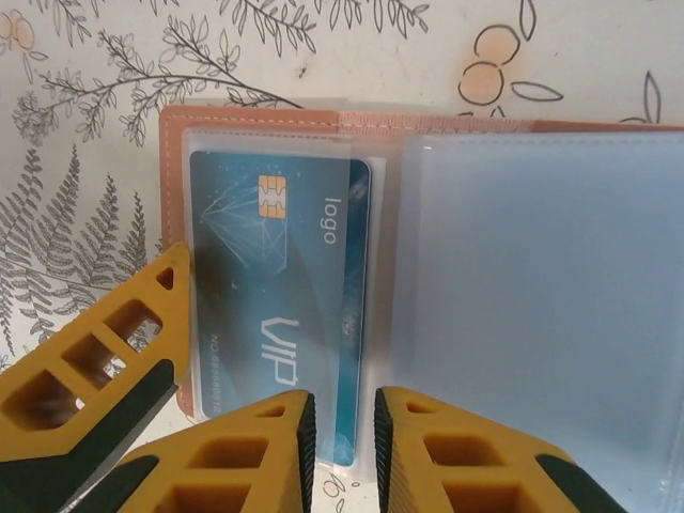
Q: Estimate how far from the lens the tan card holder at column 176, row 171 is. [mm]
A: 128 millimetres
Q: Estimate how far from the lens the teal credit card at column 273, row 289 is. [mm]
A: 115 millimetres
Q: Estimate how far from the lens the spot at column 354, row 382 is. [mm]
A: 112 millimetres
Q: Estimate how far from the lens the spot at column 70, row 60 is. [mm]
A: 136 millimetres
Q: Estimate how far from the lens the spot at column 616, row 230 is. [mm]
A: 79 millimetres
